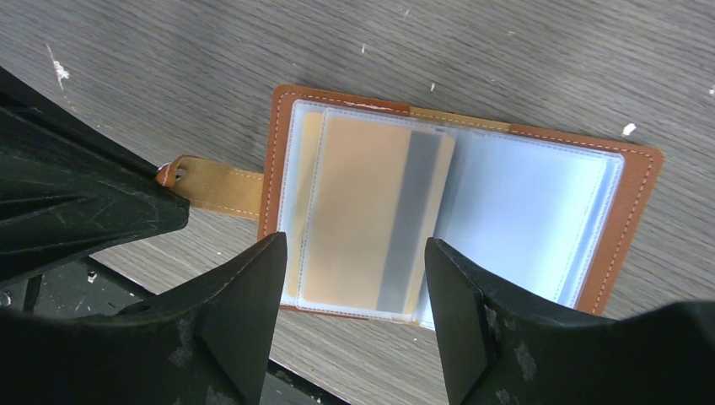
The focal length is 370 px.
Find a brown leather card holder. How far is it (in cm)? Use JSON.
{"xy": [455, 211], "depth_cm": 15.7}
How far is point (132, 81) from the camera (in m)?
0.187
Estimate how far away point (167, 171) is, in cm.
13.6
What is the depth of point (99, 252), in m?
0.219
